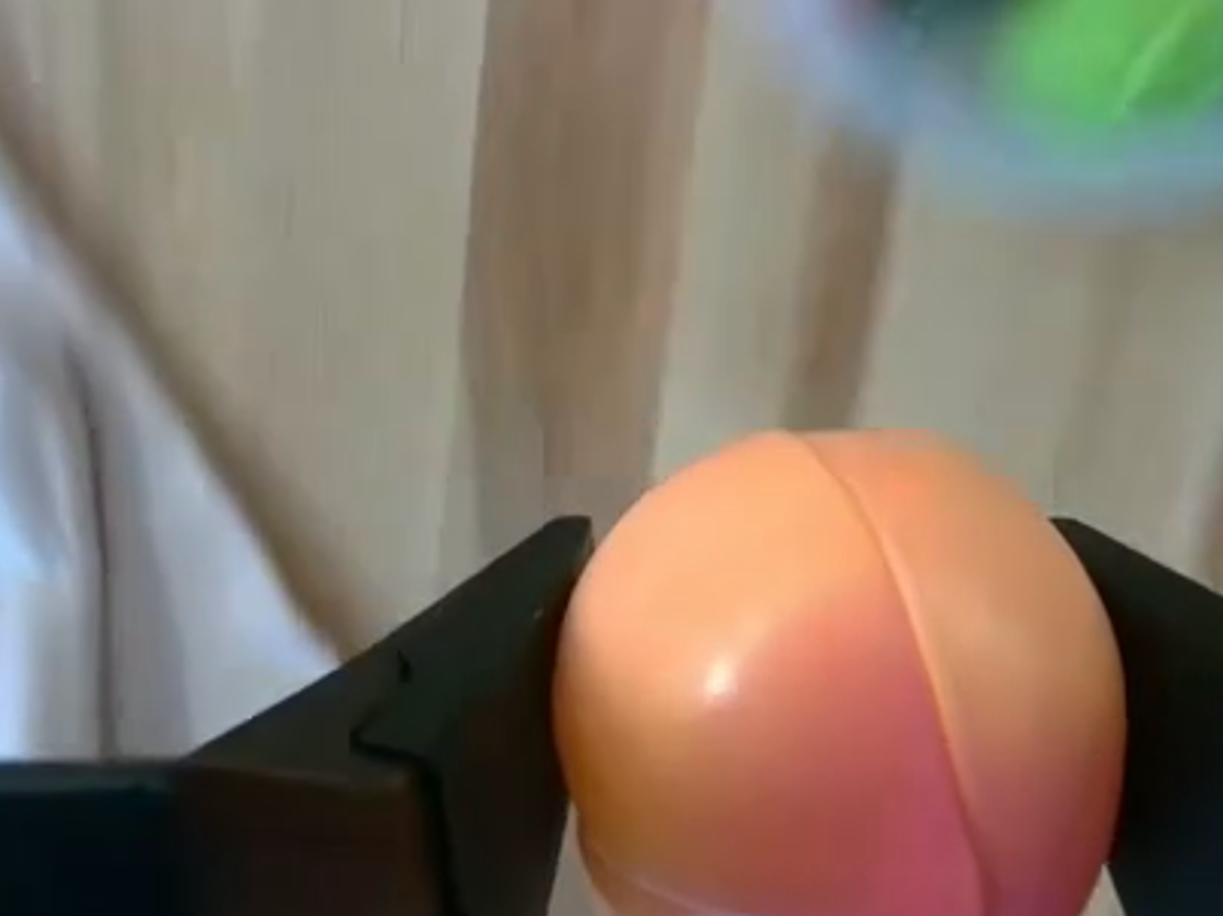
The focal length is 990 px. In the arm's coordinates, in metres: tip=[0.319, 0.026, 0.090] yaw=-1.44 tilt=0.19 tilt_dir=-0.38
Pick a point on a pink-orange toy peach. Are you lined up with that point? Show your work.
Pink-orange toy peach: at (842, 726)
Spot straight below the gripper: (836, 576)
Offset right in the image: about -0.007 m
Offset up in the image: about 0.002 m
Image right, in the arm's axes = (cos(yaw), sin(yaw)) = (cos(-1.44), sin(-1.44)) = (0.130, -0.991)
Image up, in the arm's axes = (-sin(yaw), cos(yaw)) = (0.991, 0.130)
Move = offset right * image right + offset up * image up = -0.007 * (0.130, -0.991) + 0.002 * (0.991, 0.130) = (0.001, 0.007) m
Target = tip + move = (0.319, 0.026) + (0.001, 0.007) = (0.320, 0.033) m
Length of the move = sqrt(0.001^2 + 0.007^2) = 0.007 m
Lined up (within 0.02 m)? 0.007 < 0.02, so yes
